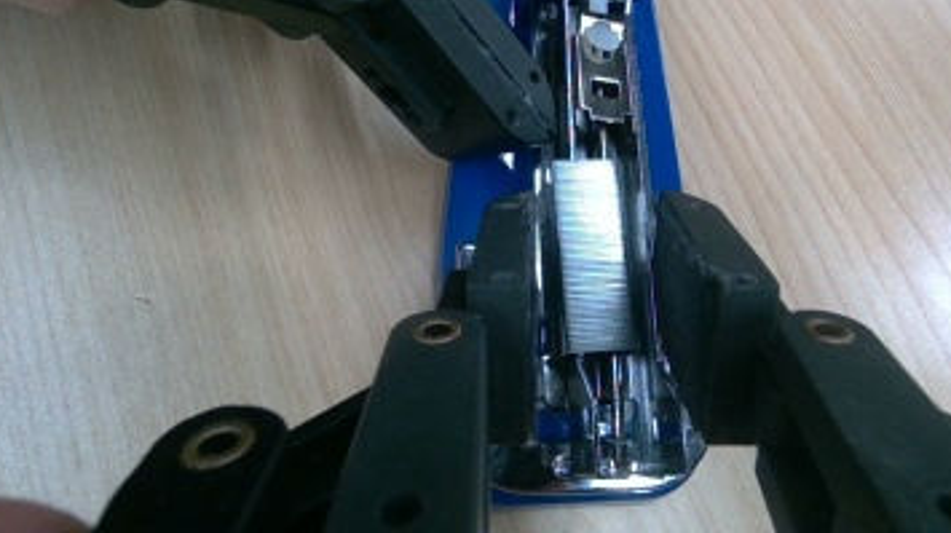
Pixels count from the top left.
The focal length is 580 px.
the staple strip width across: 0.010 metres
approx. length of the staple strip: 0.030 metres
the staple strip depth: 0.090 metres
